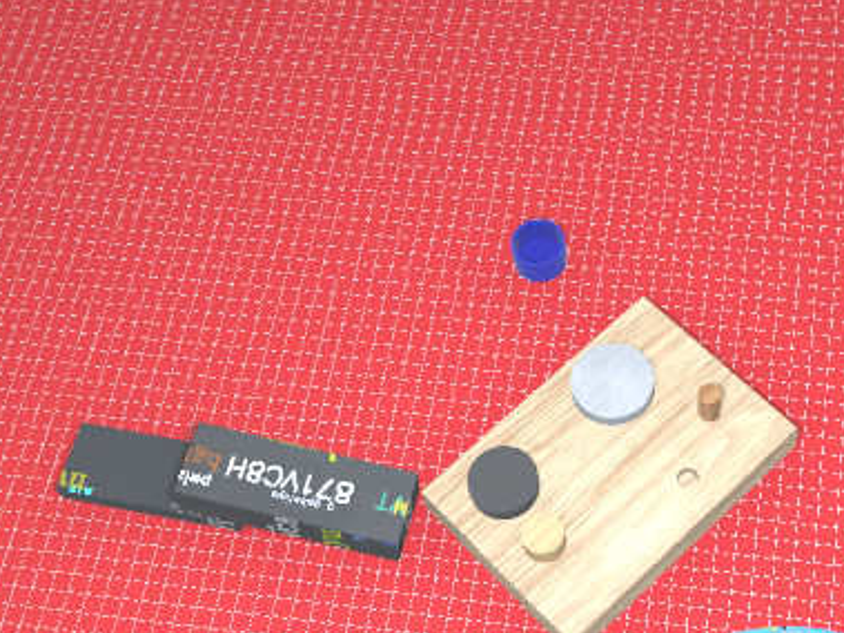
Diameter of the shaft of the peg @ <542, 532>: 0.02 meters
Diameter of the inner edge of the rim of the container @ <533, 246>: 0.03 meters
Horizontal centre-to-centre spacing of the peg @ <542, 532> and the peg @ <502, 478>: 0.04 meters
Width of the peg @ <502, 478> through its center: 0.04 meters
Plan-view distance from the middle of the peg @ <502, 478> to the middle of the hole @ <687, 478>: 0.10 meters
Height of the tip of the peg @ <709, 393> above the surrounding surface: 0.02 meters
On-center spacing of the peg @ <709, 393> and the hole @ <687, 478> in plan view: 0.04 meters
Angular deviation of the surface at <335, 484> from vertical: 82°
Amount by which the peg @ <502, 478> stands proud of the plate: 0.01 meters
